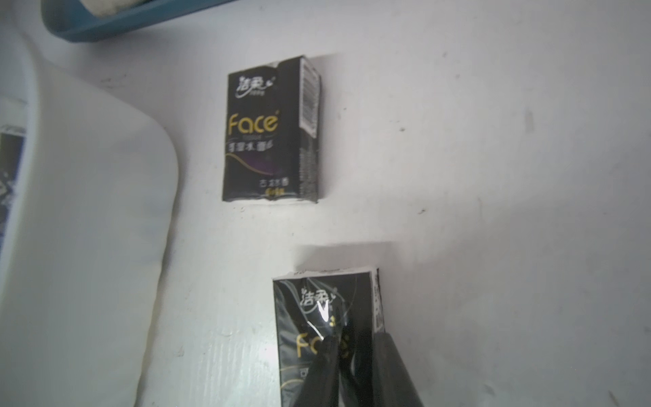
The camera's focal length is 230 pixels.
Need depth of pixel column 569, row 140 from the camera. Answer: about 92 mm
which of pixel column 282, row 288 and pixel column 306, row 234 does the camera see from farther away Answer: pixel column 306, row 234
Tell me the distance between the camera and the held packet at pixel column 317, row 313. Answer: about 89 mm
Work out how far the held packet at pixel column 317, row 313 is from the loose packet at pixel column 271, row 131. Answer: about 78 mm
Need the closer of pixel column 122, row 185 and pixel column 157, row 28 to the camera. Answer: pixel column 122, row 185
